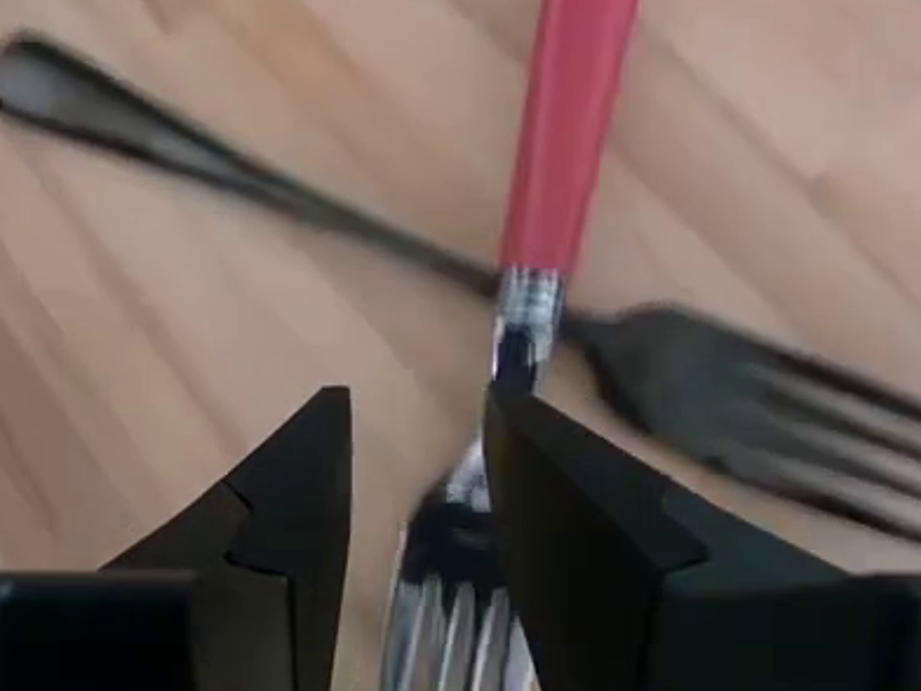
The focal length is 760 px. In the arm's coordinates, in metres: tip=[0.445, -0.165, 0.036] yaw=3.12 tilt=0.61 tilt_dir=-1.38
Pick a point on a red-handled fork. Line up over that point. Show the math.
Red-handled fork: at (550, 160)
Going straight down, the gripper lands at: (437, 424)
Error right in the picture ≈ 0.021 m
Error up in the picture ≈ 0.043 m
Picture right, in the arm's axes = (cos(yaw), sin(yaw)) = (cos(3.12), sin(3.12)) = (-1.000, 0.022)
Picture up, in the arm's axes = (-sin(yaw), cos(yaw)) = (-0.022, -1.000)
Move = error right × picture right + error up × picture up = 0.021 × (-1.000, 0.022) + 0.043 × (-0.022, -1.000) = (-0.022, -0.043) m
New position = tip + move = (0.445, -0.165) + (-0.022, -0.043) = (0.423, -0.208) m
Distance to move = √((-0.022)² + (-0.043)²) = 0.048 m
Lined up to begin with (within 0.02 m)? 0.048 ≥ 0.02, so no
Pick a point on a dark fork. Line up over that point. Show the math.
Dark fork: at (384, 240)
Going straight down, the gripper lands at: (437, 424)
Error right in the picture ≈ -0.010 m
Error up in the picture ≈ 0.036 m
Picture right, in the arm's axes = (cos(yaw), sin(yaw)) = (cos(3.12), sin(3.12)) = (-1.000, 0.022)
Picture up, in the arm's axes = (-sin(yaw), cos(yaw)) = (-0.022, -1.000)
Move = error right × picture right + error up × picture up = -0.010 × (-1.000, 0.022) + 0.036 × (-0.022, -1.000) = (0.009, -0.036) m
New position = tip + move = (0.445, -0.165) + (0.009, -0.036) = (0.454, -0.201) m
Distance to move = √(0.009² + (-0.036)²) = 0.037 m
Lined up to begin with (within 0.02 m)? 0.037 ≥ 0.02, so no
